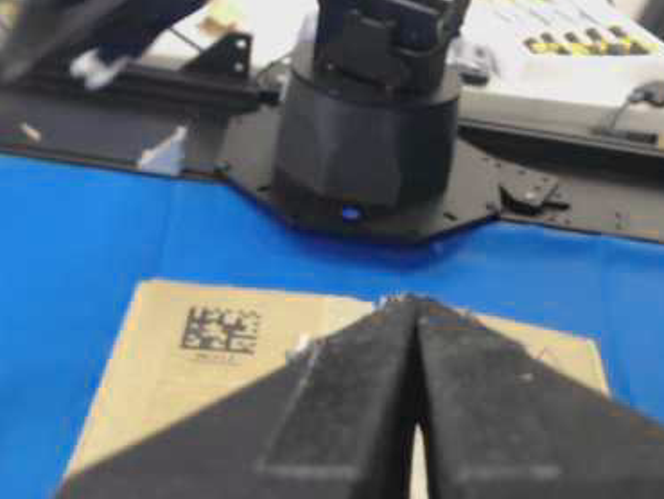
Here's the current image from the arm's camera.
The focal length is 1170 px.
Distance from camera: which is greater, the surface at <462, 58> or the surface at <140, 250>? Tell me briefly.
The surface at <462, 58>, by depth.
